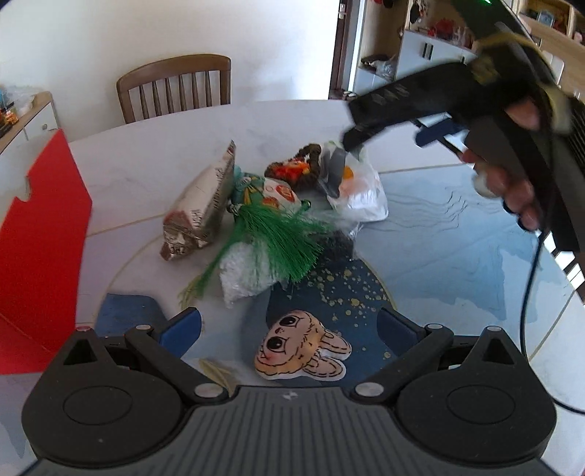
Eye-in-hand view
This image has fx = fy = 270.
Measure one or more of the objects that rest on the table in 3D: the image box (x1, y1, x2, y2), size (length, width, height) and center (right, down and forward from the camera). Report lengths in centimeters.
brown snack bag: [160, 141, 236, 261]; [9.5, 4.5, 6.1]; [-7.0, -1.7, 22.5] cm

